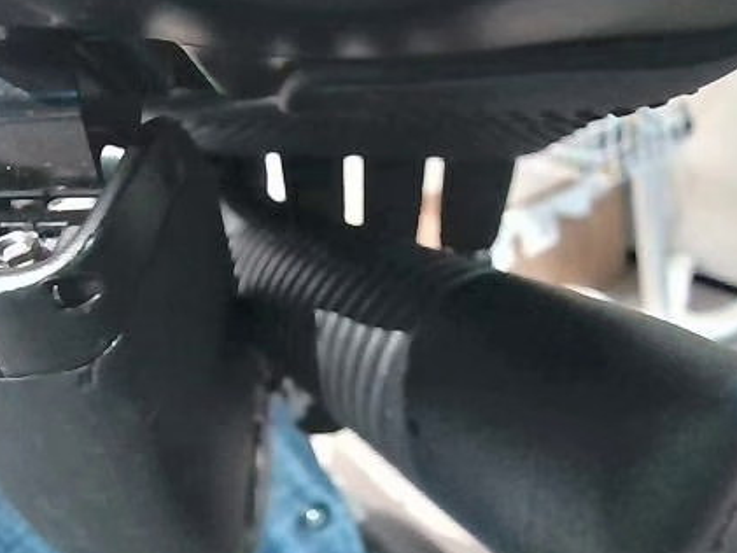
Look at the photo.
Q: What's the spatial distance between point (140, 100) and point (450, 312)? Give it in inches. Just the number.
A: 2.0
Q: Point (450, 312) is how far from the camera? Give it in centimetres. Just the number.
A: 8.0
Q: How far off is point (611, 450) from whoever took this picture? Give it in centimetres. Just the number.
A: 6.3
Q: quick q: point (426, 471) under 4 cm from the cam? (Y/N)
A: N.
